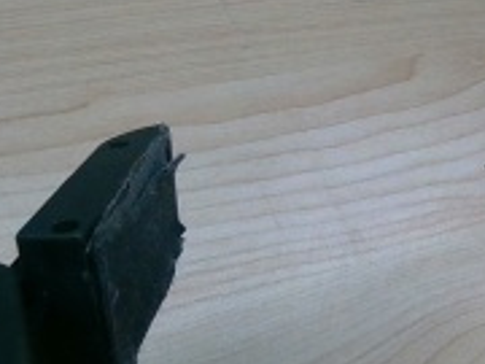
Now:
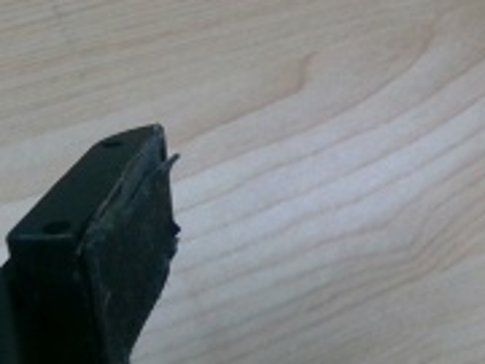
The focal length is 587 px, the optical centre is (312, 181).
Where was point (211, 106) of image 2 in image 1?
[343, 81]
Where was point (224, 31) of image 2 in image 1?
[350, 30]
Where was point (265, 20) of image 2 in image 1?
[381, 27]
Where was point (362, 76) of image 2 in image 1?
[457, 76]
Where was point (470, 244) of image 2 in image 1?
out of view
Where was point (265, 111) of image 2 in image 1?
[384, 90]
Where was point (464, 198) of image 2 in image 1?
out of view
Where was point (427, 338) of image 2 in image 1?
out of view
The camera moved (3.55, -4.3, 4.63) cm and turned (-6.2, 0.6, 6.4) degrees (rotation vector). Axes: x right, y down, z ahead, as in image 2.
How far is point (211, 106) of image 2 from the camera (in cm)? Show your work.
Match in image 1: (343, 81)
Lens distortion: small
Without the rotation = (343, 81) rotated by (6.2, -0.6, -6.4) degrees = (322, 12)
Disparity in x = 322 - 211 = 111 px
Pixels from centre = 322 - 312 = 10 px
Depth = (focal length * move right - pixels from centre * move ahead) / disparity = (587 * 3.55 - 10 * 4.63) / 111 = (2083.85 - 46.3) / 111 = 2037.55 / 111 = 18.4 cm
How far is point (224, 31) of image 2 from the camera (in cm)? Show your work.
Match in image 1: (350, 30)
Lens distortion: small
Without the rotation = (350, 30) rotated by (6.2, -0.6, -6.4) degrees = (324, -43)
Disparity in x = 324 - 224 = 100 px
Pixels from centre = 324 - 312 = 12 px
Depth = (focal length * move right - pixels from centre * move ahead) / disparity = (587 * 3.55 - 12 * 4.63) / 100 = (2083.85 - 55.56) / 100 = 2028.29 / 100 = 20.3 cm
